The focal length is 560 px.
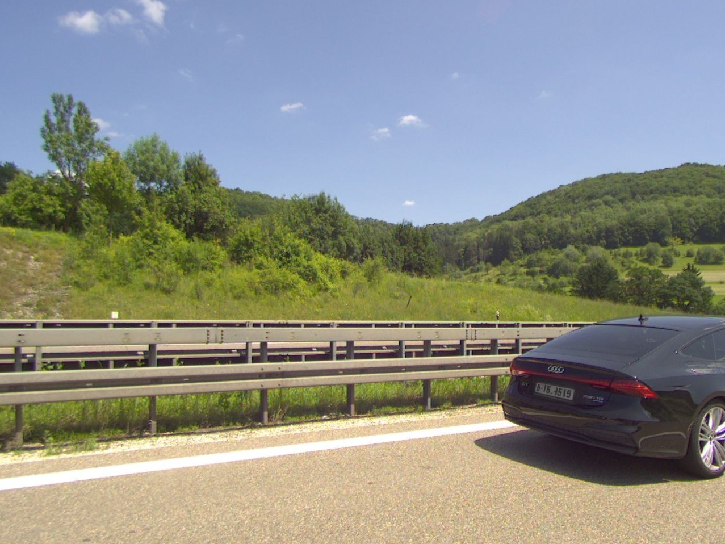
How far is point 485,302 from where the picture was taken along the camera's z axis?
39.0 m

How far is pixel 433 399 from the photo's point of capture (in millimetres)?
8678

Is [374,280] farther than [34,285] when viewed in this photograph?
Yes

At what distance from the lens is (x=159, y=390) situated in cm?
613

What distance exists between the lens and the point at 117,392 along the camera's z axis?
593 centimetres

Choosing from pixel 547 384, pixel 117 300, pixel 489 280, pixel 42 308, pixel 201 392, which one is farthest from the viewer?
pixel 489 280

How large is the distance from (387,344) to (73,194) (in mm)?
48593

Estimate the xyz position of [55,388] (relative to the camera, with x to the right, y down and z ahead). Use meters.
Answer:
(-3.14, 1.14, 5.68)

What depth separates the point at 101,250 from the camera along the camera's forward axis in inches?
1172

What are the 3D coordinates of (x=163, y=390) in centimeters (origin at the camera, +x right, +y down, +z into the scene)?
(-220, 126, 613)

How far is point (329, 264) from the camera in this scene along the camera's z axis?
1490 inches

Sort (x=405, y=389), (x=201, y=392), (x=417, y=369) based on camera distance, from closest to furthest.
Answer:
1. (x=201, y=392)
2. (x=417, y=369)
3. (x=405, y=389)

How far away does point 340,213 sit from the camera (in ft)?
207

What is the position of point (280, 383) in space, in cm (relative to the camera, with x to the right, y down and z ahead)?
(-102, 133, 687)

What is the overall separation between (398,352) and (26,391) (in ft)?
18.5

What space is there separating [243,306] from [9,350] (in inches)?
913

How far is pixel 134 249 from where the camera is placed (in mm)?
31802

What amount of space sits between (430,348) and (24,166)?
172ft

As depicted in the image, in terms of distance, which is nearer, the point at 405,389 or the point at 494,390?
the point at 494,390

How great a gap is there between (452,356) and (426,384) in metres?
0.62

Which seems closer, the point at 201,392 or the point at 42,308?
the point at 201,392

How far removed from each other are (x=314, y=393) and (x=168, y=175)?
45723 millimetres

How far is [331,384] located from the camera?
8.25m
